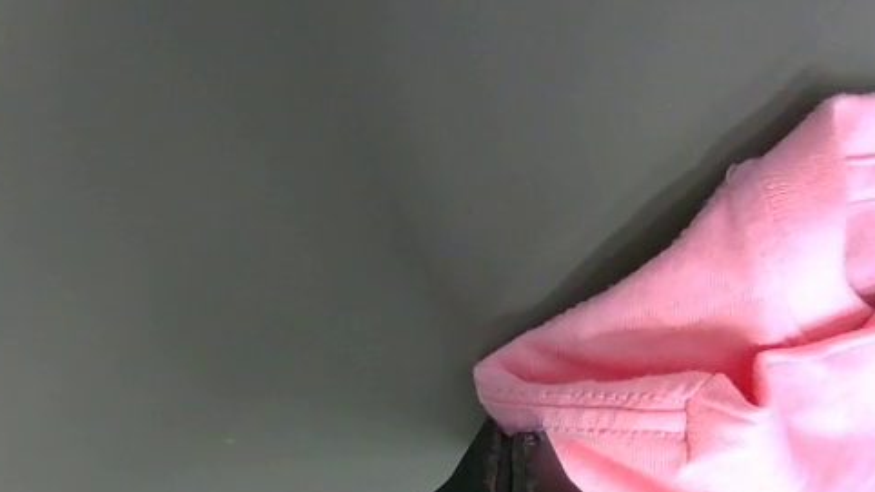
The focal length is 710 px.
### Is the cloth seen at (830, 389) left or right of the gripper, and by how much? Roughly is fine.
right 7 centimeters

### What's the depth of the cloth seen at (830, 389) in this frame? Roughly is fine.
15 centimeters

